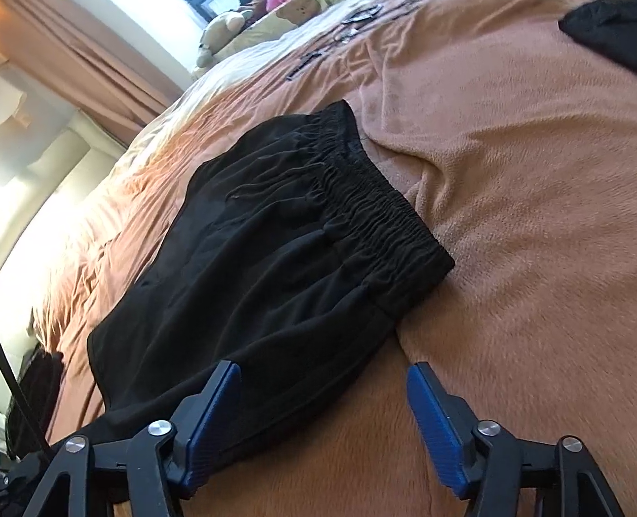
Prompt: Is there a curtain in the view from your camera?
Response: Yes, at the upper left.

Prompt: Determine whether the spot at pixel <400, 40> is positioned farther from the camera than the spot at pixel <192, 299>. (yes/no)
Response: Yes

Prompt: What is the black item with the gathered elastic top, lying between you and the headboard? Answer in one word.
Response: Shorts

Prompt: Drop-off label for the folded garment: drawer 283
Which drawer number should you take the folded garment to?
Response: Drawer 283

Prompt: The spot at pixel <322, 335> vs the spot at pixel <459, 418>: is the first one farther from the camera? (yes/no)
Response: Yes

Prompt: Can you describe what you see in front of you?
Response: A black pair of shorts with a gathered waistband is lying on a bed covered with a brownish-pink blanket. My two blue-padded gripper fingers are at the bottom of the view. In the background there are a pale padded headboard, a curtain and what look like soft toys near a window.

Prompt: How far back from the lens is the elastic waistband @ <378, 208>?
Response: 0.173m

